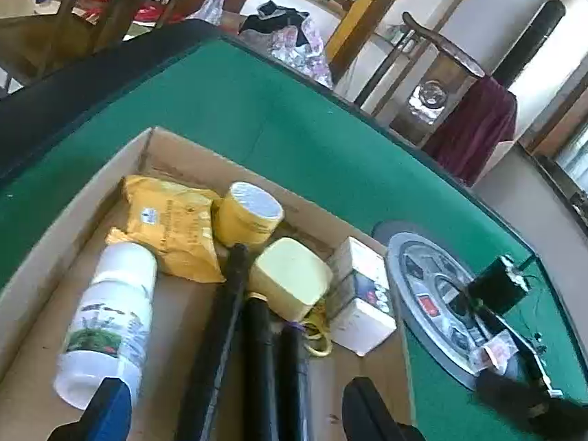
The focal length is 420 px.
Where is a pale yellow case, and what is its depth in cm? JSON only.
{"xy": [293, 275], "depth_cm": 25.1}
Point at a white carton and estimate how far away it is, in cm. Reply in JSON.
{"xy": [365, 295], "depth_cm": 25.2}
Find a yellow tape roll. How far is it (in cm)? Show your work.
Position in the image: (249, 213)
Edges: (218, 200), (270, 236)
Span in pixels = sqrt((270 - 218)^2 + (236 - 200)^2) = 63 px
Physical span ≈ 3.9 cm
Distance = focal length * physical span / span in pixels = 420 * 3.9 / 63 = 26.0 cm
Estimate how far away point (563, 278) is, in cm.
128.7
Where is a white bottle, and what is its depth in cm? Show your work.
Position in the image: (111, 323)
Edges: (71, 319), (149, 334)
Span in pixels = sqrt((149 - 71)^2 + (334 - 319)^2) = 79 px
Physical span ≈ 3.2 cm
Distance = focal length * physical span / span in pixels = 420 * 3.2 / 79 = 17.0 cm
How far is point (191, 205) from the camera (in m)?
0.232
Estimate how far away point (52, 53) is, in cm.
74.1
